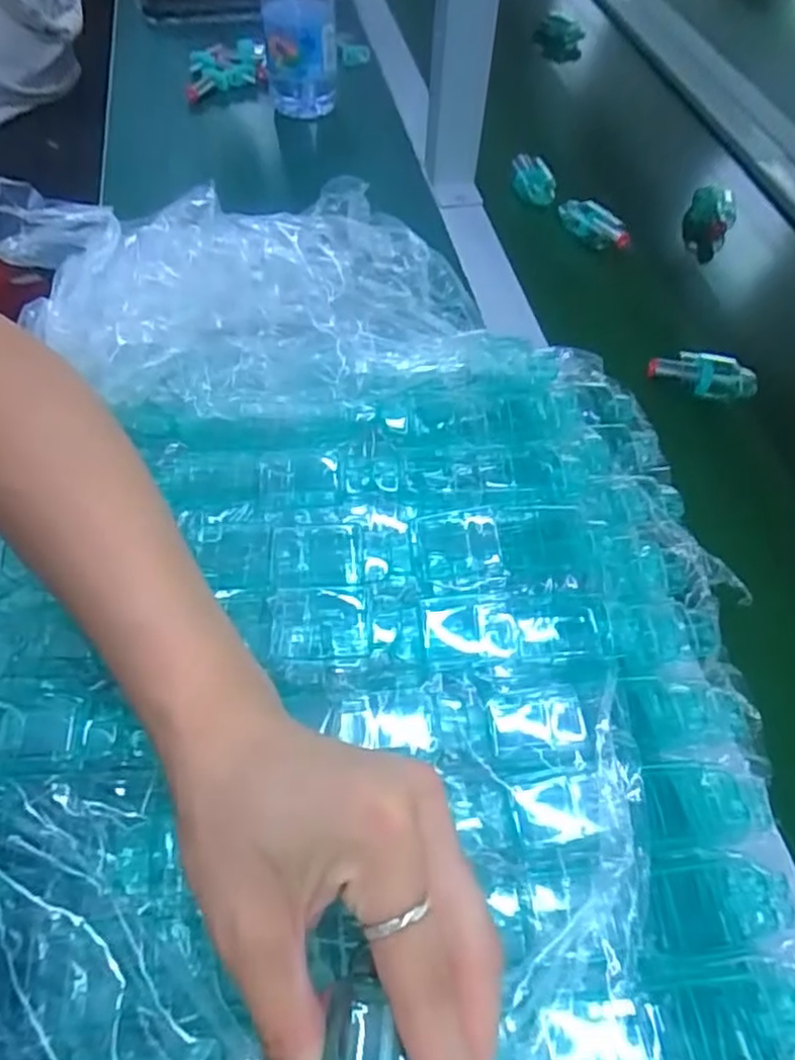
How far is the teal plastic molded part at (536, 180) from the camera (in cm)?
64.2
